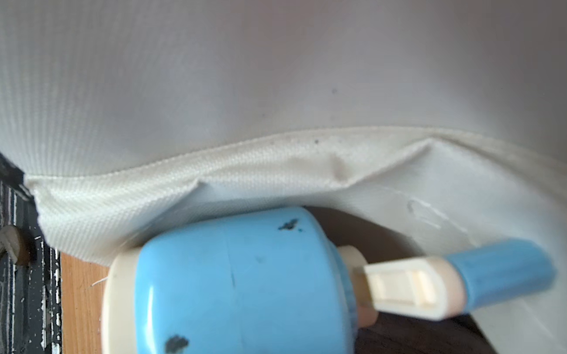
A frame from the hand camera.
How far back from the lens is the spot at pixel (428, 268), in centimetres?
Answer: 7.3 centimetres
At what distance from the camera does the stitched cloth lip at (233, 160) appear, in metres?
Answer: 0.074 metres
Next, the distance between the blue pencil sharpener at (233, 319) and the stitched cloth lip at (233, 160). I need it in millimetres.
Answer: 37 millimetres
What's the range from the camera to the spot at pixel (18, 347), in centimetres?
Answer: 25.3 centimetres
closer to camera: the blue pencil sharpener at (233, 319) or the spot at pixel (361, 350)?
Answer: the blue pencil sharpener at (233, 319)
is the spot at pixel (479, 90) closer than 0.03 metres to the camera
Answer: no
